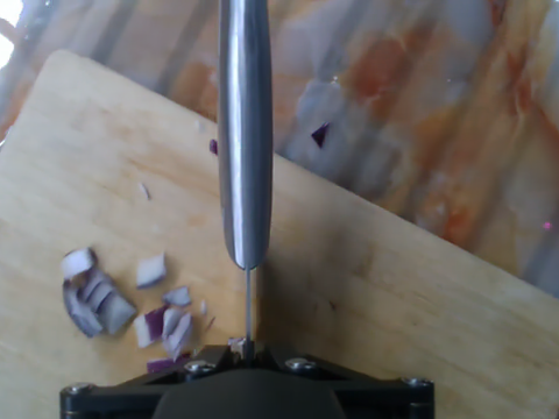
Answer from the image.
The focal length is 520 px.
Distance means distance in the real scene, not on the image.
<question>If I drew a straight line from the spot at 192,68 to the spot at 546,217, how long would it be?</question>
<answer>220 mm.</answer>
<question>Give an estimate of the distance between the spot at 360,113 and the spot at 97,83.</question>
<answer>147 mm.</answer>
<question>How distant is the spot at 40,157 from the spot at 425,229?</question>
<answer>217 mm.</answer>
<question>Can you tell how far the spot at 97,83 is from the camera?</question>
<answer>278 mm.</answer>
